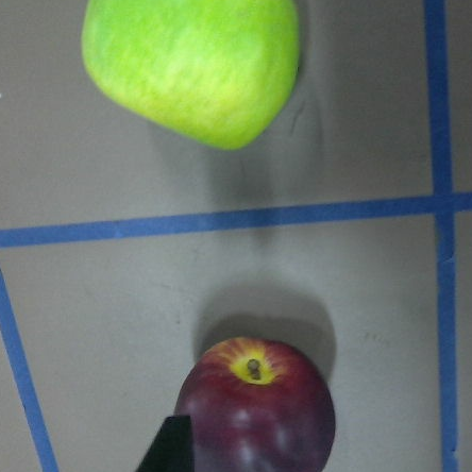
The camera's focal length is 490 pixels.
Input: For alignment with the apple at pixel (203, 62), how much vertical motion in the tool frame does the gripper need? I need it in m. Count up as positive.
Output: 0.118
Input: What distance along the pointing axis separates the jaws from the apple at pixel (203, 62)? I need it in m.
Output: 0.016
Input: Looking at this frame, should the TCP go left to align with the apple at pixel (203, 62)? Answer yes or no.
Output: Yes.
